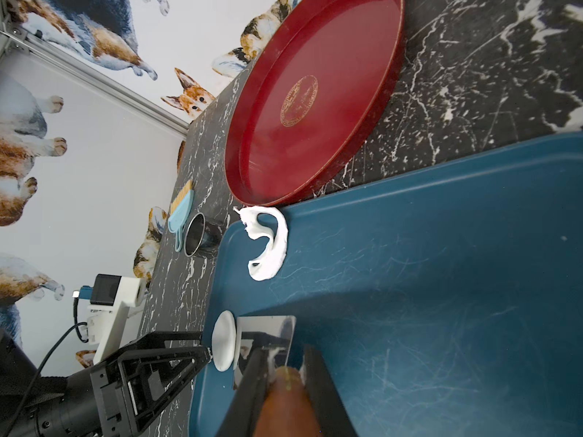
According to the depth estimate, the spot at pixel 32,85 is 58.6 centimetres from the camera.
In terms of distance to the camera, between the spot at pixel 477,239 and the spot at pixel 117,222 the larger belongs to the spot at pixel 117,222.
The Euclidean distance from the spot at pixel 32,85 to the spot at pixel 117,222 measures 35.9 centimetres.
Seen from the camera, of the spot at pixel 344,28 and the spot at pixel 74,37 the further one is the spot at pixel 74,37.
